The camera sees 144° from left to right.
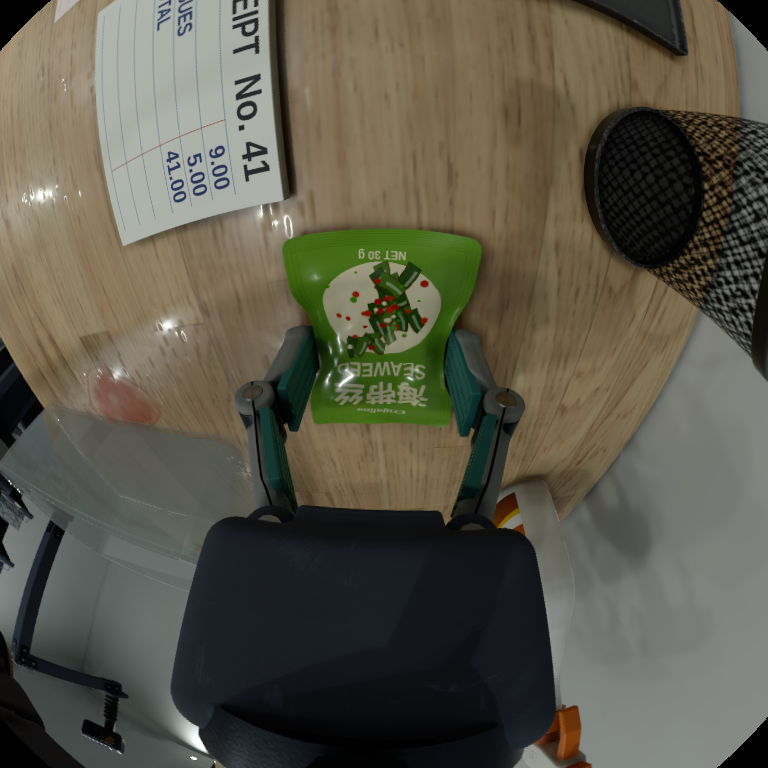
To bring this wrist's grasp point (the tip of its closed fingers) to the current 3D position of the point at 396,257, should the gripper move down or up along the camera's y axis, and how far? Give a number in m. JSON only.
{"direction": "up", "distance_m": 0.041}

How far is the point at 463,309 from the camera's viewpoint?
13.9 cm

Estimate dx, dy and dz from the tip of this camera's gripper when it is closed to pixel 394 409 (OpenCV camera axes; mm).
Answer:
(7, 24, 36)

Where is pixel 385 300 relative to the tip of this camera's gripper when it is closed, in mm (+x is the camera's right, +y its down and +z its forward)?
(2, -25, -12)

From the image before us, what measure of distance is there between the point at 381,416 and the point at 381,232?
0.105 metres

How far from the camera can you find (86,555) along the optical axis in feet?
7.161

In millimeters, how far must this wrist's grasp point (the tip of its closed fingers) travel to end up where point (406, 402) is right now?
38

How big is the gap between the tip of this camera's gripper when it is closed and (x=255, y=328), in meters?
0.068

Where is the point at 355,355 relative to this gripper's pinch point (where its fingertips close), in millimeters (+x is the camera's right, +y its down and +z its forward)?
(-12, -4, 7)

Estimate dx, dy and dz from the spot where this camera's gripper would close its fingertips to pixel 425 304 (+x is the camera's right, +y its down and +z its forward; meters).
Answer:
(0.018, -0.023, -0.012)

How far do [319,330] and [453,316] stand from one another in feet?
0.197

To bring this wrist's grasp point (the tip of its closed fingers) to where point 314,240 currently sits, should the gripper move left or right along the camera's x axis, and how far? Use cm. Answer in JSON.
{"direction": "left", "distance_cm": 2.7}

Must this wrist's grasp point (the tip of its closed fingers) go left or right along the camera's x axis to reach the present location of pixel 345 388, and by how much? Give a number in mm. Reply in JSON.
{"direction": "left", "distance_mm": 18}

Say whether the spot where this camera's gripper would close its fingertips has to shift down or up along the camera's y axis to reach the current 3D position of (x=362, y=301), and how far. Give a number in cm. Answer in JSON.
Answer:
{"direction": "up", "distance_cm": 2.5}

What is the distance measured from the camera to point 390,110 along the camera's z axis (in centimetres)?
8.2

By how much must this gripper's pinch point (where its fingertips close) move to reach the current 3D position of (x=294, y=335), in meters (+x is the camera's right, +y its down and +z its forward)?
(-0.038, -0.011, -0.008)

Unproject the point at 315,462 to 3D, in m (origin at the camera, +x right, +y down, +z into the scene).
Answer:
(-0.051, 0.059, 0.221)

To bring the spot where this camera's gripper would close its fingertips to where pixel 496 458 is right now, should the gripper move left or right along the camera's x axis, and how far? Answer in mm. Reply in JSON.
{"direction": "right", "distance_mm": 36}

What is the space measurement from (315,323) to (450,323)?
2.36 inches

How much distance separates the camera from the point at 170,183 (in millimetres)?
86
